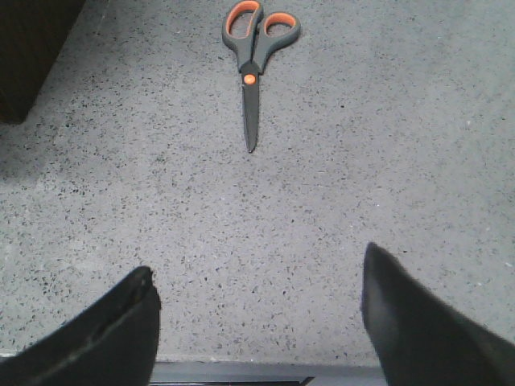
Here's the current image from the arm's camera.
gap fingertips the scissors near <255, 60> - 29.8 cm
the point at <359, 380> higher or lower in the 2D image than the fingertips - lower
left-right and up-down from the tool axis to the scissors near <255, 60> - left 0.5 cm / up 4.8 cm
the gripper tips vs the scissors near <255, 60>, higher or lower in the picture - lower
